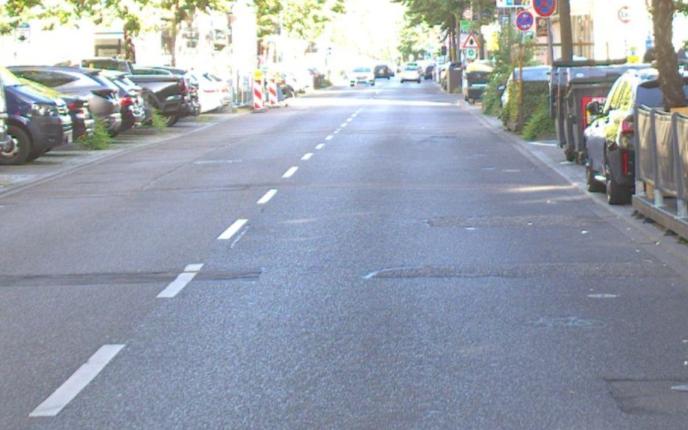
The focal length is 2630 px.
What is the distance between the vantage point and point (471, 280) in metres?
18.2

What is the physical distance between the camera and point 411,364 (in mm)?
13179

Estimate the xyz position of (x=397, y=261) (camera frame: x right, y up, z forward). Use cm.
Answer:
(40, -34, 1962)

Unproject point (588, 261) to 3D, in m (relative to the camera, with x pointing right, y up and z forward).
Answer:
(1.80, -0.34, 19.40)

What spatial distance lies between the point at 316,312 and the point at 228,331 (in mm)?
1110

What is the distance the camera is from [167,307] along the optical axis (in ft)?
53.6

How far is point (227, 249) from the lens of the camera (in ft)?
69.9

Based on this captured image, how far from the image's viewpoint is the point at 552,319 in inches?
611

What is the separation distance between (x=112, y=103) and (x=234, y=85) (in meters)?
31.1

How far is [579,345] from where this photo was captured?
1408cm

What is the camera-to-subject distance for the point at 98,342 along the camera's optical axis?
47.3 ft

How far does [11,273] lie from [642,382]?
7.81 metres

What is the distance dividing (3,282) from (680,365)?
22.2 ft

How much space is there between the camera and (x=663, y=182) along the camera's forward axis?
2621cm

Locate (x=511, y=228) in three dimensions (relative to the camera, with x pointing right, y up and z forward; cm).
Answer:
(151, -12, 2371)

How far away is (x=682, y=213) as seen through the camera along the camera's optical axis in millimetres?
23659
